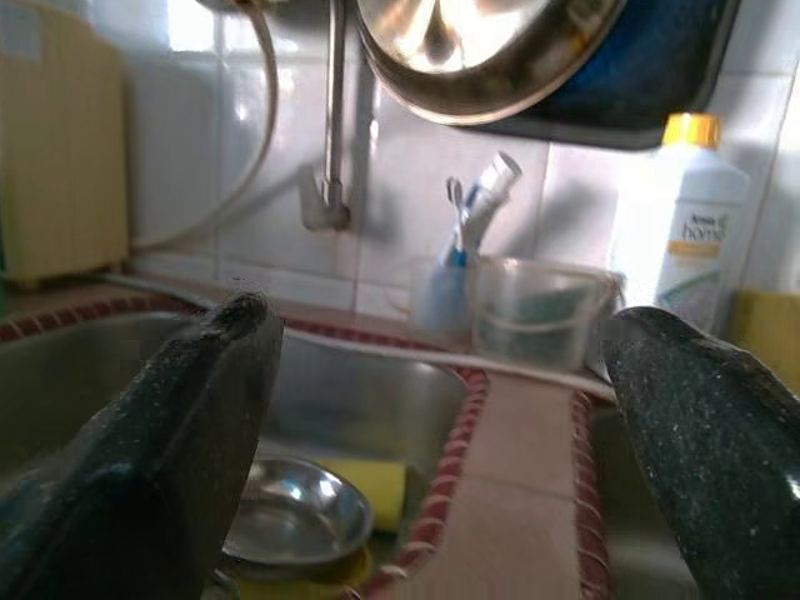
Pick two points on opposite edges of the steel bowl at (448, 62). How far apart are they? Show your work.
Physical size ≈ 20.3 cm
Opposite edges: (370, 62), (584, 62)
Apparent size = 584 - 370 = 214 px
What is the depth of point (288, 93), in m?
0.567
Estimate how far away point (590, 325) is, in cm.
42.6
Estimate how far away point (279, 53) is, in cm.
56.4
